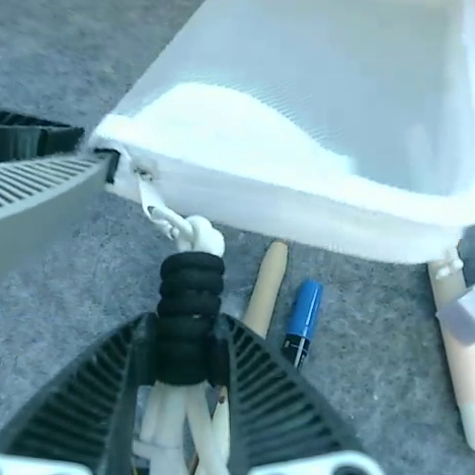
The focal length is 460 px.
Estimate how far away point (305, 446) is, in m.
0.080
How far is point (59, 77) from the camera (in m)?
0.304
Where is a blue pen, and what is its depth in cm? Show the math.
Location: (304, 318)
Edge pixels: (288, 320), (314, 326)
Span in pixels = √((314 - 288)² + (326 - 320)²) = 27 px
Real span ≈ 1.1 cm
Distance = focal length · real span / span in pixels = 460 · 1.1 / 27 = 18.7 cm
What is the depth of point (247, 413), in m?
0.089
